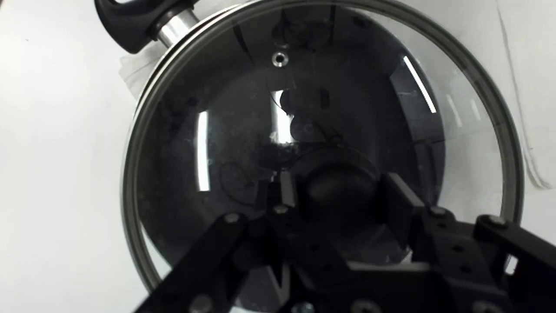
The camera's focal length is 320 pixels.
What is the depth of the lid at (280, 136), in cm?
19.4
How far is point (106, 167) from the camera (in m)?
0.35
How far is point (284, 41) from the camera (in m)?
0.20
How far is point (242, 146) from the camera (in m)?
0.20
